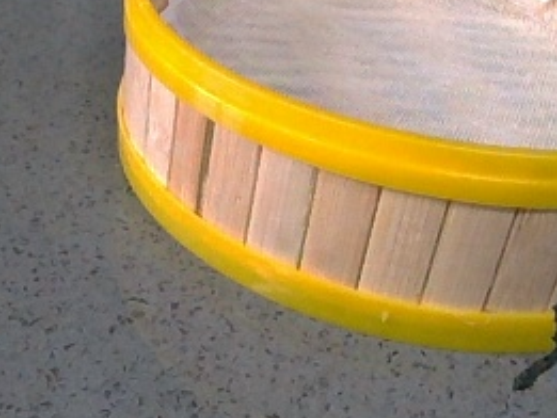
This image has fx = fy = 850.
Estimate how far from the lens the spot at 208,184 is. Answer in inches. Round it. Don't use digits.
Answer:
Ten inches
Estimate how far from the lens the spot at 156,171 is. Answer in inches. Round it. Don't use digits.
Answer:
Eleven inches
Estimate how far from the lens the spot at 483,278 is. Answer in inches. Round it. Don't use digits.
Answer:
Ten inches
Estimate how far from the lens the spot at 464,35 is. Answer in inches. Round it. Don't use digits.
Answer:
Fifteen inches
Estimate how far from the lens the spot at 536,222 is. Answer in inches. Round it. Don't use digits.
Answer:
Ten inches
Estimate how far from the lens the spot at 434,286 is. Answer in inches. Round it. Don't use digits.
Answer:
Ten inches
